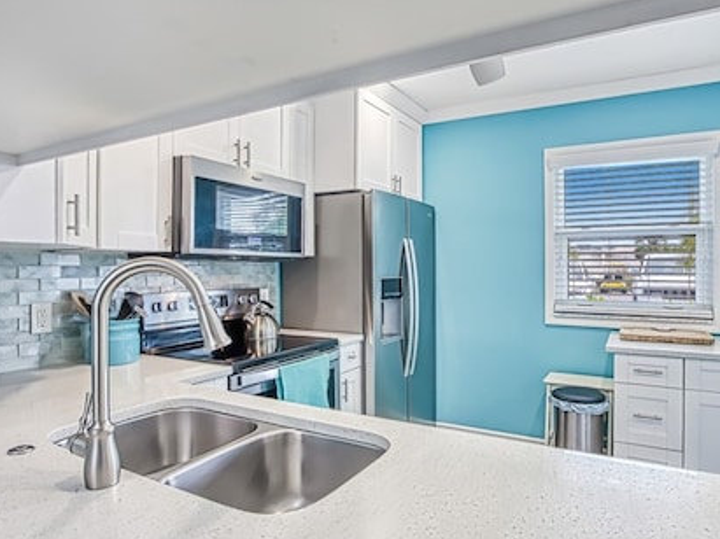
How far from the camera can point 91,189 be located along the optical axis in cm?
187

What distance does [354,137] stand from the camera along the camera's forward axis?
2.95m

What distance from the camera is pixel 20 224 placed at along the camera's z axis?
1.61 metres

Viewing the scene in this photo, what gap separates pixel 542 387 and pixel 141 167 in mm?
2875

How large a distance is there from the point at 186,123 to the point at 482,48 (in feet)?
2.26

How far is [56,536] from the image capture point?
2.31 feet

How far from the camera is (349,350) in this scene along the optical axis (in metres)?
2.72

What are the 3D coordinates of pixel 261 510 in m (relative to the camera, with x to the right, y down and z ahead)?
(-0.26, 0.64, 1.23)

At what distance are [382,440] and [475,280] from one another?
8.73 ft

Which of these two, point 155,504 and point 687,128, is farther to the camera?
point 687,128

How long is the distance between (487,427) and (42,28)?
351 centimetres

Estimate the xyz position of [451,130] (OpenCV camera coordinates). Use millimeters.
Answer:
(729, -1081, 3756)

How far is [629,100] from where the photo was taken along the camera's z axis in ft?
10.3

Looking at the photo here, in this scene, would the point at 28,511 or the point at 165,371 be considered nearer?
the point at 28,511

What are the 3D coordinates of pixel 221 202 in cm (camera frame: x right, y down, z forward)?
(-65, -31, 232)

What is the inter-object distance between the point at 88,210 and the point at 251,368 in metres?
0.87

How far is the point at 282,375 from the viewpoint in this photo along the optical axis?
219 cm

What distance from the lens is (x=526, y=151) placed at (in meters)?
3.45

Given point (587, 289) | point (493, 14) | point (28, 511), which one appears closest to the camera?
point (493, 14)

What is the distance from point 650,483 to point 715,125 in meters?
2.93

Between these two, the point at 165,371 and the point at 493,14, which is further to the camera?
the point at 165,371

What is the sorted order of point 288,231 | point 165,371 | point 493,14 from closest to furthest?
point 493,14
point 165,371
point 288,231

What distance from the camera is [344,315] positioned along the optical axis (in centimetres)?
290
